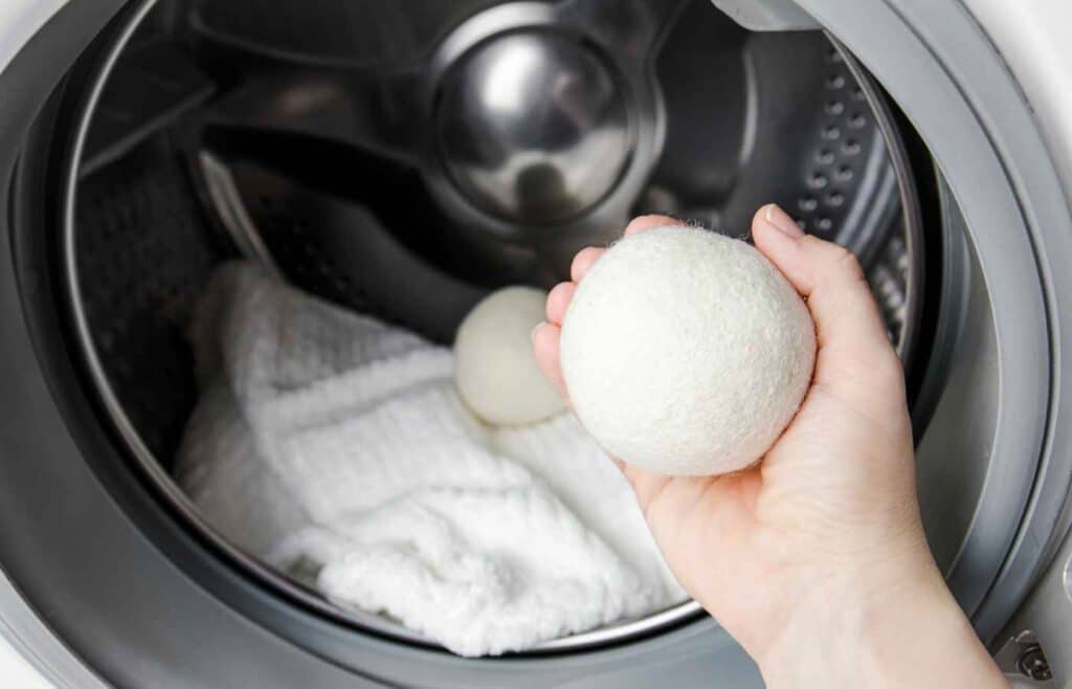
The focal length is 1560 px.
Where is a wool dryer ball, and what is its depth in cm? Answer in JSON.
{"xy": [687, 352], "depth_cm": 42.8}
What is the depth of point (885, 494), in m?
0.452
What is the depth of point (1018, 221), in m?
0.410
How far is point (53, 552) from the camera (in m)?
0.496
